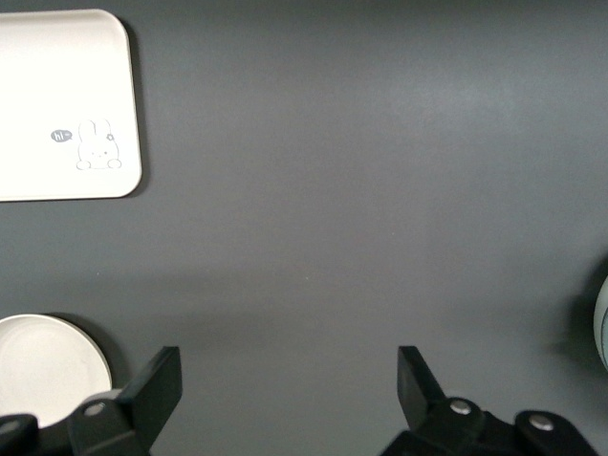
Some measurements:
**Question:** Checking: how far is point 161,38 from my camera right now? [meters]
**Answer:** 0.450 m

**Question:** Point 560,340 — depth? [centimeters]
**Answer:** 48.8 cm

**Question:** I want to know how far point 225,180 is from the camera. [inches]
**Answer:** 18.6 in

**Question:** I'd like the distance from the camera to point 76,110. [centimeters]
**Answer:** 46.5 cm

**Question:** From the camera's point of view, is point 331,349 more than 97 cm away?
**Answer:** no

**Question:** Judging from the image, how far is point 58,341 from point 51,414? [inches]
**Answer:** 4.5 in

